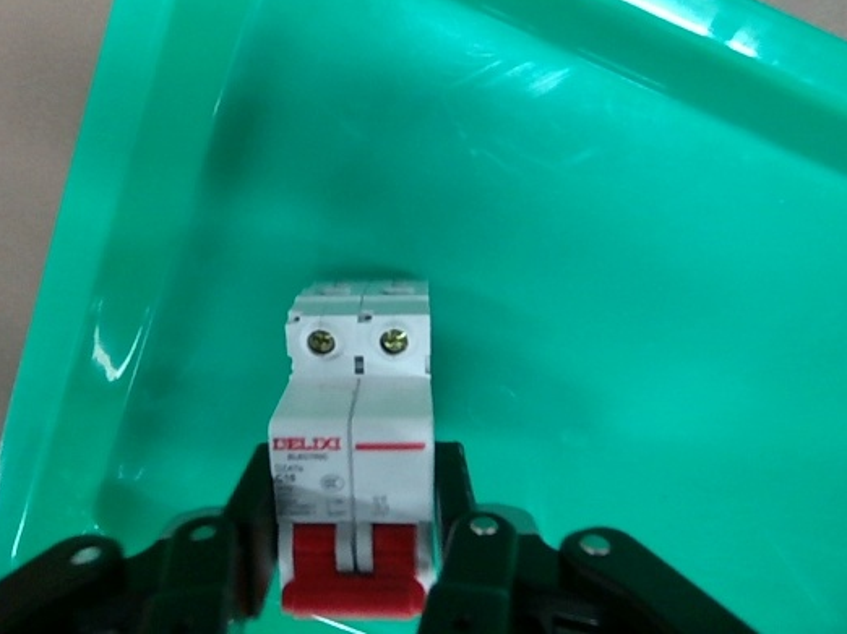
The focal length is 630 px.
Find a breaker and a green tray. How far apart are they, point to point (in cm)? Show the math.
Breaker: pixel (356, 454), depth: about 13.6 cm
Green tray: pixel (656, 247), depth: about 18.5 cm
Offset across the image: about 9.7 cm
Depth offset = 18.5 - 13.6 = 4.9 cm
Total distance = sqrt(offset across the image^2 + depth offset^2) = sqrt(9.7^2 + 4.9^2) = 10.9 cm
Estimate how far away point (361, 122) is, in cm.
18.0
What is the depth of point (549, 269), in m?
0.19
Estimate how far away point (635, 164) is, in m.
0.18
